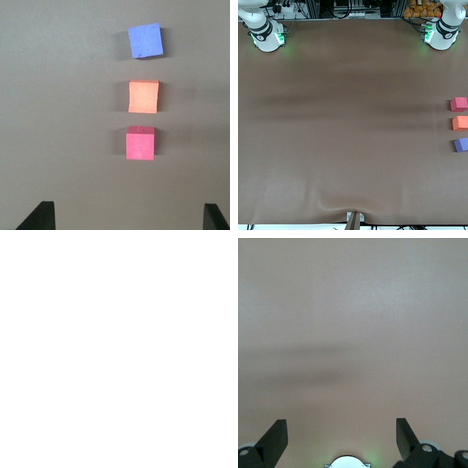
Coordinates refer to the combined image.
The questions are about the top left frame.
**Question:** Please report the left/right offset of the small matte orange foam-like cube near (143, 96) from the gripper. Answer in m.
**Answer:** 0.006 meters right.

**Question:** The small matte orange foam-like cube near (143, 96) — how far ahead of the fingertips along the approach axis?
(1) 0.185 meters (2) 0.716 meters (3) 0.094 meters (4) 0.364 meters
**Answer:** 4

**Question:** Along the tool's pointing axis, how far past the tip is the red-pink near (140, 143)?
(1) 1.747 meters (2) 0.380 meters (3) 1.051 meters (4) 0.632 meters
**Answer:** 2

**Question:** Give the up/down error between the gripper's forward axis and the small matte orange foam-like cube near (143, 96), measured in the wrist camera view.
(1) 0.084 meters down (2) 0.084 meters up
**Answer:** 2

